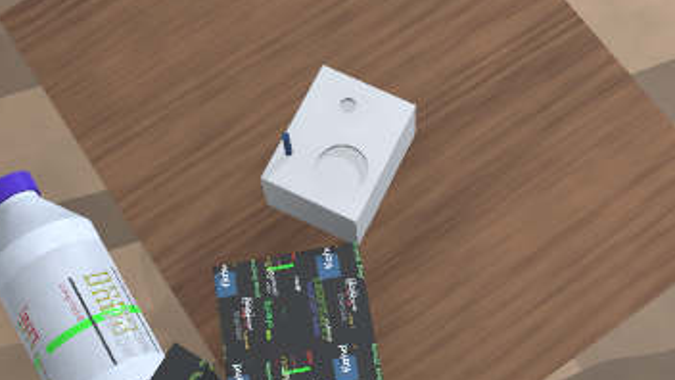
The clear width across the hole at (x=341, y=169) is 3.1 cm.
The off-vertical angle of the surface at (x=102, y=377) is 89 degrees.
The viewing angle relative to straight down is 20 degrees.
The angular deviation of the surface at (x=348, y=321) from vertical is 90 degrees.
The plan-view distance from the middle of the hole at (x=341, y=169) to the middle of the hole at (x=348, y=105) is 4.1 cm.
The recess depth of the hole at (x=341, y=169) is 0.4 cm.
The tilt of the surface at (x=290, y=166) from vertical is 89 degrees.
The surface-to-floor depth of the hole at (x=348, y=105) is 0.4 cm.
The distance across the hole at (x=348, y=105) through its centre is 1.0 cm.
